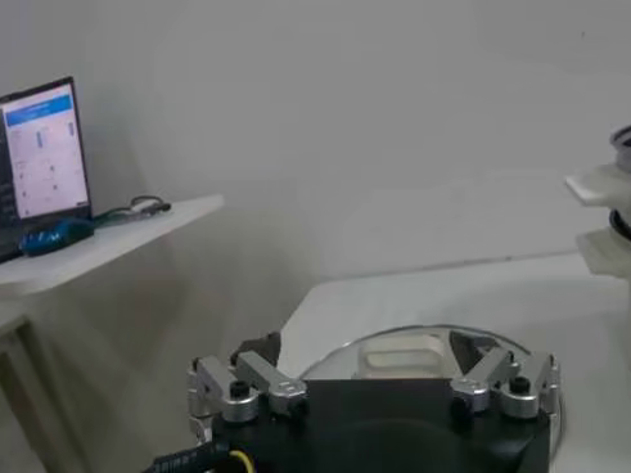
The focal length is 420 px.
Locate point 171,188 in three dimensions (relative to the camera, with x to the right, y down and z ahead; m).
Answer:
(-0.283, -0.095, 0.857)

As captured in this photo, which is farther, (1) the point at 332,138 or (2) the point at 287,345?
(1) the point at 332,138

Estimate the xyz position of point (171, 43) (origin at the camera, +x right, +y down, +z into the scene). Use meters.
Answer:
(-0.254, -0.342, 0.766)

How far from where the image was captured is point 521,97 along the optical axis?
2.011ft

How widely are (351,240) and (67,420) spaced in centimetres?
99.5

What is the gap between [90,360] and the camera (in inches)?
42.90

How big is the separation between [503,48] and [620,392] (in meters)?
0.483

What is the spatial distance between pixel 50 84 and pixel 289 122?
0.446 metres

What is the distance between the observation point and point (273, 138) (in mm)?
757

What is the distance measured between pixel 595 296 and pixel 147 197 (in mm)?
717

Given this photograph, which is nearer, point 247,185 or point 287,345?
point 287,345

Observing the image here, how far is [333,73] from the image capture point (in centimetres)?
69.1

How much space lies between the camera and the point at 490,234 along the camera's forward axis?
68.8cm

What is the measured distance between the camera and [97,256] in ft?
1.554

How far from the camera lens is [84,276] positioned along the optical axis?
1.009m

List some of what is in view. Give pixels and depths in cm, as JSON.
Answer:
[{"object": "laptop", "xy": [14, 161], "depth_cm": 84.2}, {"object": "cover", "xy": [419, 354], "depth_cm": 38.8}]

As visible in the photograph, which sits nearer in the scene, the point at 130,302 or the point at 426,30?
the point at 426,30

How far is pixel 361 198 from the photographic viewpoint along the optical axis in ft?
2.425
